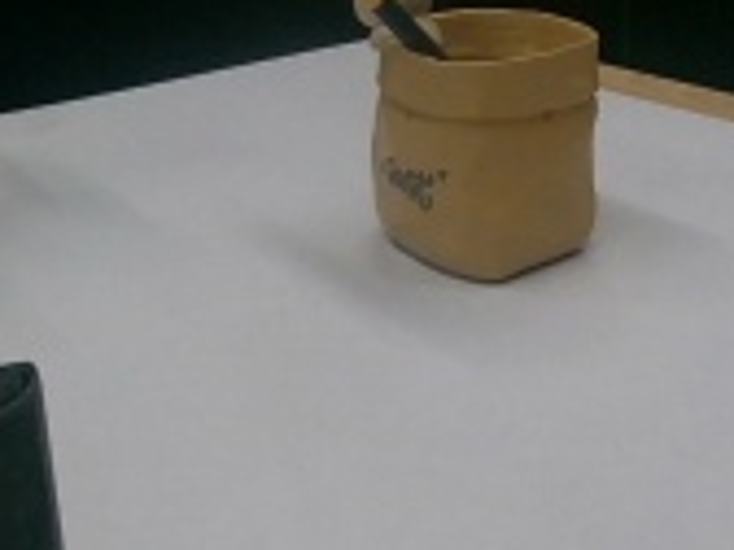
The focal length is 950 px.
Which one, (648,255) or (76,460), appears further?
(648,255)

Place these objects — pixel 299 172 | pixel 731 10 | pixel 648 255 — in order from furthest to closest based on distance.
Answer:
1. pixel 731 10
2. pixel 299 172
3. pixel 648 255

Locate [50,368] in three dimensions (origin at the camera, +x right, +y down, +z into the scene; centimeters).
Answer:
(-9.7, 2.9, 29.9)

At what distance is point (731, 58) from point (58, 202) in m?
1.32

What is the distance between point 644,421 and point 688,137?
249 millimetres

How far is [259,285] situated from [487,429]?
0.396 feet

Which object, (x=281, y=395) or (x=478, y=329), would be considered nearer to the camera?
(x=281, y=395)

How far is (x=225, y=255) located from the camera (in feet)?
1.21

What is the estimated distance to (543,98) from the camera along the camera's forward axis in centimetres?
30.0

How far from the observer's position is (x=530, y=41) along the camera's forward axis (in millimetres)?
351

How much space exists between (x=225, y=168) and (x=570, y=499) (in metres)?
0.29

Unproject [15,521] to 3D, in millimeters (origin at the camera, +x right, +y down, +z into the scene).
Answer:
(-29, 21, 81)

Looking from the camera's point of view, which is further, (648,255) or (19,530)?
(648,255)

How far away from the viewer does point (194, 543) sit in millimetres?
218

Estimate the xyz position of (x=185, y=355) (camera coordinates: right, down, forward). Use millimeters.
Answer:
(-56, 26, 299)

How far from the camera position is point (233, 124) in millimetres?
528

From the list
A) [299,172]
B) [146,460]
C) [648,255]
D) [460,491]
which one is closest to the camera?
[460,491]

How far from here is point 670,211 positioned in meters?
0.37

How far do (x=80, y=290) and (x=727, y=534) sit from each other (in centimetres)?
24.0

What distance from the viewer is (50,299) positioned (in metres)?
0.34

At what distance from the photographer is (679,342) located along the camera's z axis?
0.28m

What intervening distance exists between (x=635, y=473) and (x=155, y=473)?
12.1 cm

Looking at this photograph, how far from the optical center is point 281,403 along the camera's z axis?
0.27 m
